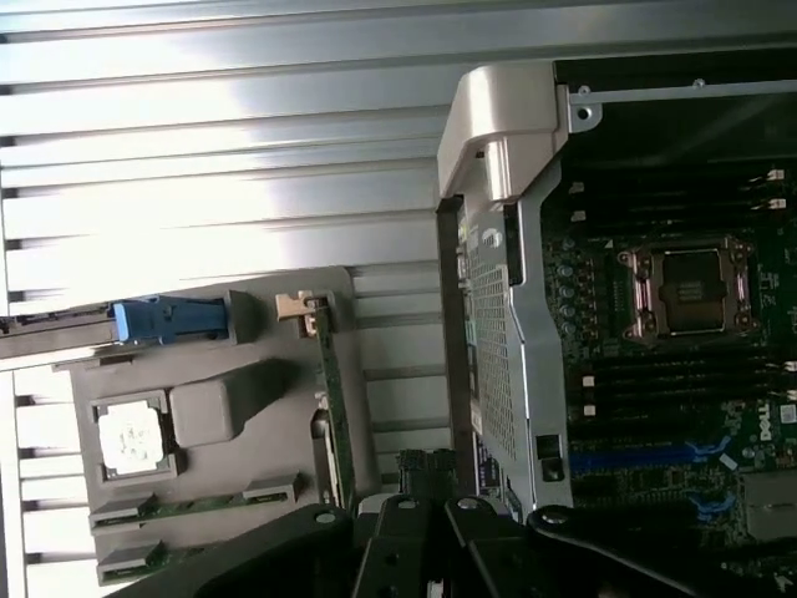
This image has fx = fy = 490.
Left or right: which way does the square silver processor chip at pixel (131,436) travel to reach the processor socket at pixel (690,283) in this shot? right
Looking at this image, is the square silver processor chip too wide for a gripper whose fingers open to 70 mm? no
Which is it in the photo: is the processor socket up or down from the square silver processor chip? up
